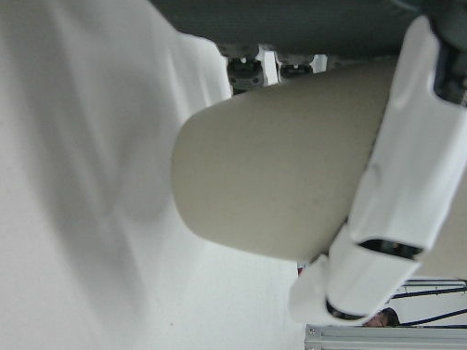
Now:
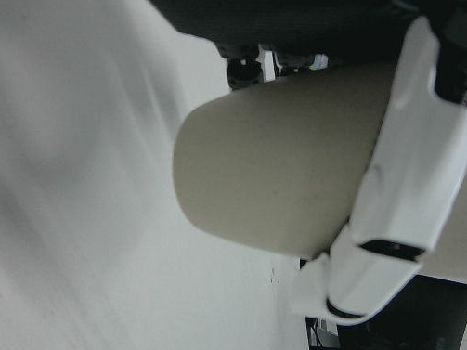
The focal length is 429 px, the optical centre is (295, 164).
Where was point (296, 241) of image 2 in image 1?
moved
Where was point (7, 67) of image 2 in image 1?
[153, 322]
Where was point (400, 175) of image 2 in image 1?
moved
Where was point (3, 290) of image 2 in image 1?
out of view
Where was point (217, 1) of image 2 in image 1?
on the gripper
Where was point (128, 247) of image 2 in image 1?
out of view
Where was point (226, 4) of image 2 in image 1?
on the gripper
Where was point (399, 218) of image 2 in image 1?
moved
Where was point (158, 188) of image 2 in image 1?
out of view
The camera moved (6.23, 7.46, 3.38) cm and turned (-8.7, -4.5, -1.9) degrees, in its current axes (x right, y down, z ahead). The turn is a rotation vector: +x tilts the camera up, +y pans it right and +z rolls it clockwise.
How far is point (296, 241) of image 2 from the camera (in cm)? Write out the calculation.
In image 1: it moved, so can't triangulate
Depth ≈ 12.1 cm
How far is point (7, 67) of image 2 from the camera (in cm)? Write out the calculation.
In image 1: (153, 322)
Lens distortion: small
Without the rotation = (153, 322) rotated by (8.7, 4.5, 1.9) degrees = (191, 245)
Disparity in x = 191 - 7 = 184 px
Pixels from centre = 191 - 295 = -104 px
Depth = (focal length · move right - pixels from centre · move ahead) / disparity = (429 · 6.23 - (-104) · 3.38) / 184 = (2672.67 - (-351.52)) / 184 = 3024.19 / 184 = 16.4 cm
